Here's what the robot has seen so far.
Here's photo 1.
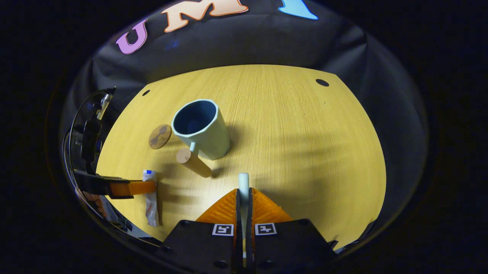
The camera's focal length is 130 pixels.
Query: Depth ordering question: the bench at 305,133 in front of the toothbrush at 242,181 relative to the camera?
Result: Nope
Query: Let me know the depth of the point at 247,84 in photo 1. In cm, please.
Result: 35.9 centimetres
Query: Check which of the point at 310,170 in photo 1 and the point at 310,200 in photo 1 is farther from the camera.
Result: The point at 310,170 in photo 1
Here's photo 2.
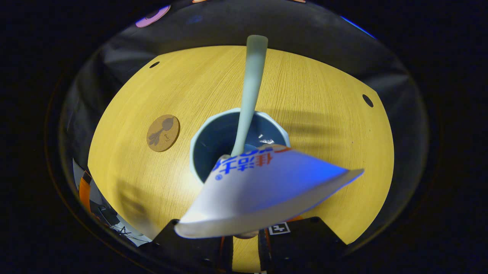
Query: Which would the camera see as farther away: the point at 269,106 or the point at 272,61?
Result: The point at 272,61
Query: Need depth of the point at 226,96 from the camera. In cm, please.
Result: 22.8 centimetres
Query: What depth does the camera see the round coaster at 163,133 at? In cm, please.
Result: 20.2 centimetres
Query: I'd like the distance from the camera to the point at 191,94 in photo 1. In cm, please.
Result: 36.5 centimetres
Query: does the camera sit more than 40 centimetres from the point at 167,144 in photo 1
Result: Nope
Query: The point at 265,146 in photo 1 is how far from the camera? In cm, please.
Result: 24.2 centimetres
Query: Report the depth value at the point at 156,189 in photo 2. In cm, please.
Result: 16.6 centimetres
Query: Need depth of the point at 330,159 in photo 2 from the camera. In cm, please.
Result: 17.5 centimetres
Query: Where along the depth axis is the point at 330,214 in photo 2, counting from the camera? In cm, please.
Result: 13.9 centimetres
